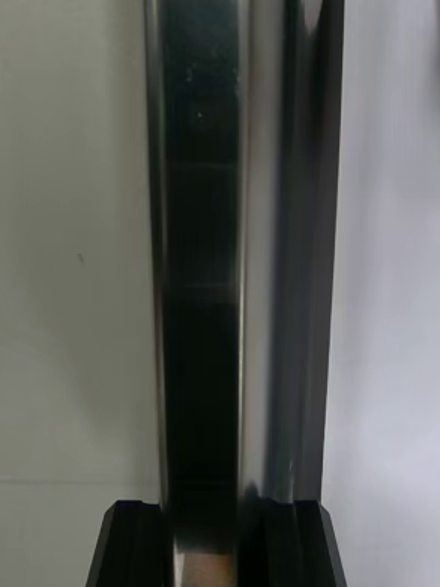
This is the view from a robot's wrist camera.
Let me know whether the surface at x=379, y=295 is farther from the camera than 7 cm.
yes

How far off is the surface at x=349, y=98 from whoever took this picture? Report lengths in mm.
88 mm.

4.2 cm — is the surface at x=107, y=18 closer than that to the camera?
no

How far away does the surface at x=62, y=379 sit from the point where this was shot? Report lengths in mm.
Looks like 115 mm.

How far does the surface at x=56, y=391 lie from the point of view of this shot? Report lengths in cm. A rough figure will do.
Its depth is about 12 cm.

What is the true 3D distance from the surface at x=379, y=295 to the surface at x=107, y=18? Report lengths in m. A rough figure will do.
Around 0.06 m.

